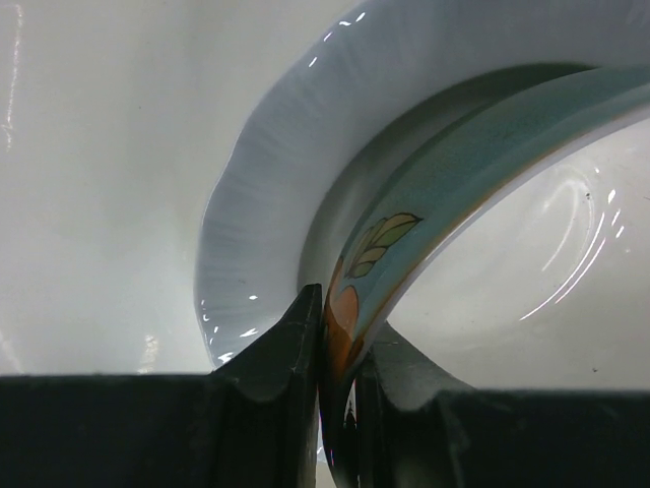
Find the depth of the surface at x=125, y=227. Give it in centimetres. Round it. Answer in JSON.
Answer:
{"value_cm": 16}
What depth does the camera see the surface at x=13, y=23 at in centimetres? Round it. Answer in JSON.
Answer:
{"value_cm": 12}
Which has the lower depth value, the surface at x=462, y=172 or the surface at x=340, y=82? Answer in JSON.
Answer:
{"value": "surface at x=462, y=172"}
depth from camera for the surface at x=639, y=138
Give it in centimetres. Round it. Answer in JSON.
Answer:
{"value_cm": 13}
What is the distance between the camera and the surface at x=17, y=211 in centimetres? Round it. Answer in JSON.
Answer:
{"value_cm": 15}
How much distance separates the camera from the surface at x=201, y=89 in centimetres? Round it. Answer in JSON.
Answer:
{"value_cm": 14}
